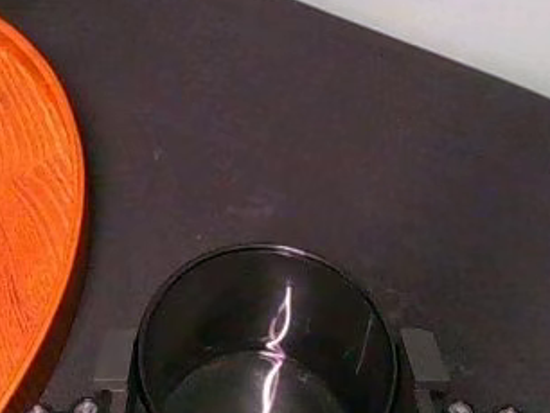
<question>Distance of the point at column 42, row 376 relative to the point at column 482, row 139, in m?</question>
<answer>0.206 meters.</answer>
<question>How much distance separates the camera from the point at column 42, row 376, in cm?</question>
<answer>22.8 centimeters.</answer>
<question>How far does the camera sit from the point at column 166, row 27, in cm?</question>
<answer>35.8 centimeters.</answer>
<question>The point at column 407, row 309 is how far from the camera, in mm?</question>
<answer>258 millimeters.</answer>
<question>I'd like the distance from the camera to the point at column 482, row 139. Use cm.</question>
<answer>31.7 centimeters.</answer>
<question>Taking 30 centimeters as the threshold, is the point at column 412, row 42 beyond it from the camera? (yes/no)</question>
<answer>Yes.</answer>
